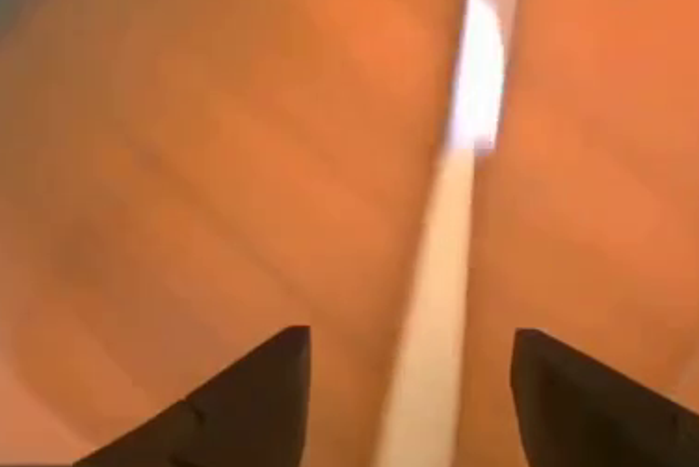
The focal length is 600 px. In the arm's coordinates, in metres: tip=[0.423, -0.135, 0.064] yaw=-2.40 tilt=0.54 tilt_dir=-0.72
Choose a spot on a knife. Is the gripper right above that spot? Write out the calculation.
Knife: pixel (439, 313)
Going straight down, the gripper lands at: (416, 354)
Gap right in the picture ~ 0.007 m
Gap up in the picture ~ 0.012 m
Picture right, in the arm's axes = (cos(yaw), sin(yaw)) = (cos(-2.40), sin(-2.40)) = (-0.737, -0.675)
Picture up, in the arm's axes = (-sin(yaw), cos(yaw)) = (0.675, -0.737)
Move = gap right * picture right + gap up * picture up = 0.007 * (-0.737, -0.675) + 0.012 * (0.675, -0.737) = (0.003, -0.014) m
New position = tip + move = (0.423, -0.135) + (0.003, -0.014) = (0.426, -0.149) m
Distance to move = sqrt(0.003**2 + (-0.014)**2) = 0.014 m
Lined up (within 0.02 m)? 0.014 < 0.02, so yes
